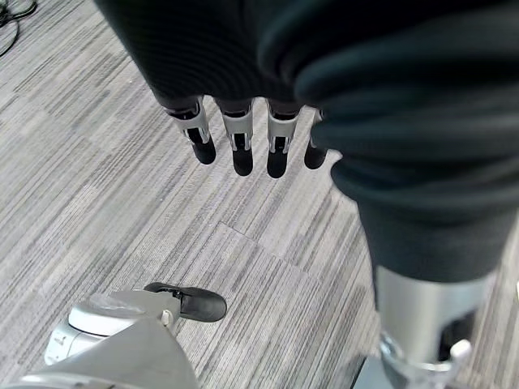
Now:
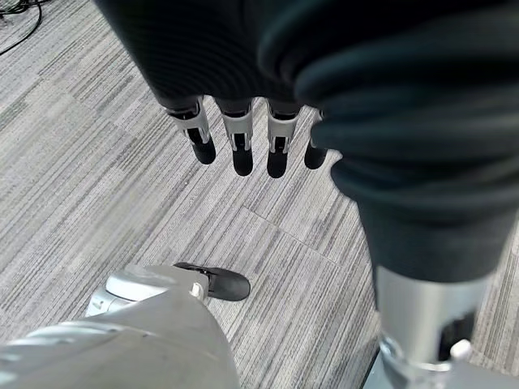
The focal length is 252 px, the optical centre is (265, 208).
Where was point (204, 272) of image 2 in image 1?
[177, 294]
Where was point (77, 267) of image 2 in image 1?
[48, 289]
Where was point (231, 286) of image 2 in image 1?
[206, 307]
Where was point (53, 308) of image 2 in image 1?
[24, 332]
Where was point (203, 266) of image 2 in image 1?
[178, 286]
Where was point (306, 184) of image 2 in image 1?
[287, 197]
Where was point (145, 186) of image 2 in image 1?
[119, 204]
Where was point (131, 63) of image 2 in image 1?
[109, 77]
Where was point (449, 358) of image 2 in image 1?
on the gripper
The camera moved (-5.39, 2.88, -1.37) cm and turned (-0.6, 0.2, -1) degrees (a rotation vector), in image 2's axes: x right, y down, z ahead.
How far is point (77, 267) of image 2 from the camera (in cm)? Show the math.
In image 1: (48, 289)
Lens distortion: small
With the camera's turn undone = (48, 289) rotated by (0.6, -0.2, 1) degrees = (46, 283)
Shift in x = 46 - 77 = -31 px
Pixels from centre = 46 - 265 = -219 px
Depth = (focal length * move right - pixels from centre * move ahead) / shift = (252 * (-5.39) - (-219) * (-1.37)) / (-31) = (-1358.28 - 300.03) / (-31) = -1658.31 / (-31) = 53.5 cm
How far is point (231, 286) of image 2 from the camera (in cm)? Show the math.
In image 1: (206, 307)
Lens distortion: small
With the camera's turn undone = (206, 307) rotated by (0.6, -0.2, 1) degrees = (204, 303)
Shift in x = 204 - 231 = -27 px
Pixels from centre = 204 - 265 = -61 px
Depth = (focal length * move right - pixels from centre * move ahead) / shift = (252 * (-5.39) - (-61) * (-1.37)) / (-27) = (-1358.28 - 83.57) / (-27) = -1441.85 / (-27) = 53.4 cm
